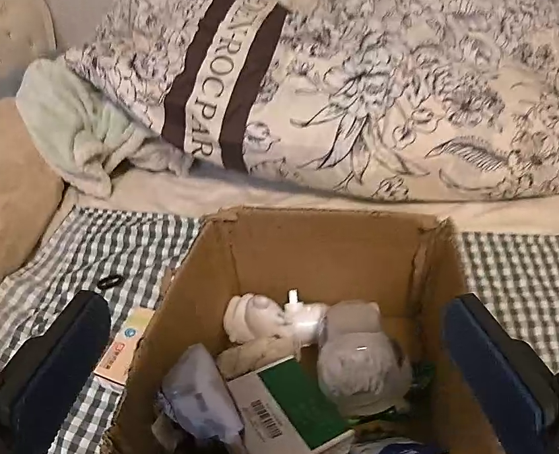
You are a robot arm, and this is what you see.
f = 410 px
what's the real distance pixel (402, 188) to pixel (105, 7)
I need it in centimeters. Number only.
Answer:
133.1
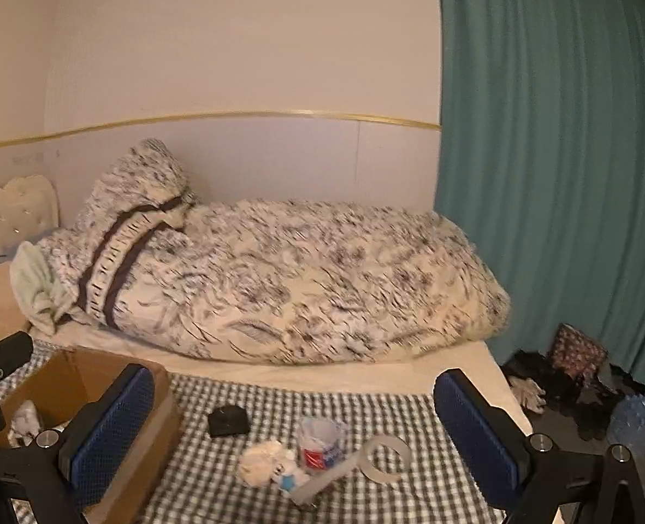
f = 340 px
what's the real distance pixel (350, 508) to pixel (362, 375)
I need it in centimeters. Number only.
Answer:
32.4
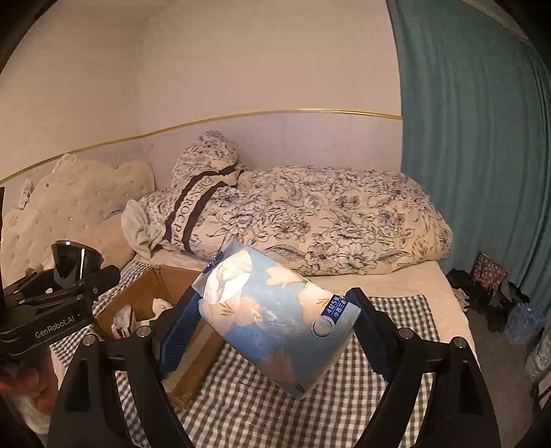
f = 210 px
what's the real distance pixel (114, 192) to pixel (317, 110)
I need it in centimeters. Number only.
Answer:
154.6
